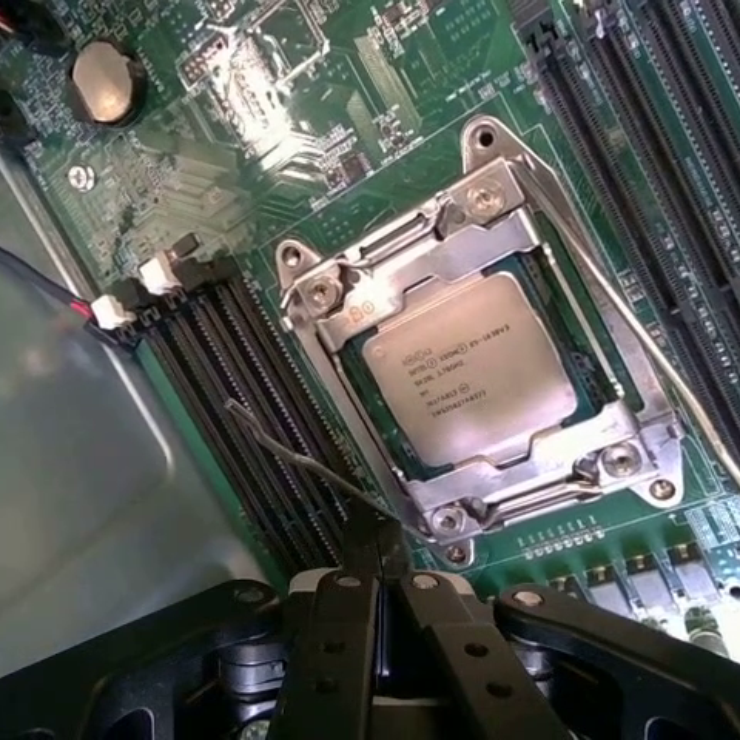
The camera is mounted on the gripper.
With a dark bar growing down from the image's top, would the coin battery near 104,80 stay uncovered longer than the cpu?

no

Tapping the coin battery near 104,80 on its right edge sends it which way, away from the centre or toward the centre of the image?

away from the centre

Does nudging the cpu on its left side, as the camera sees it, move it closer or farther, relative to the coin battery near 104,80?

farther

